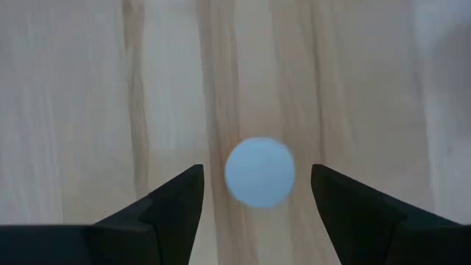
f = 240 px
Operator: Say the depth of the upright medicine bottle. Measure in m.
Robot: 0.090 m.
Operator: Ignore everything else; how wide is the upright medicine bottle, in m?
Robot: 0.027 m.
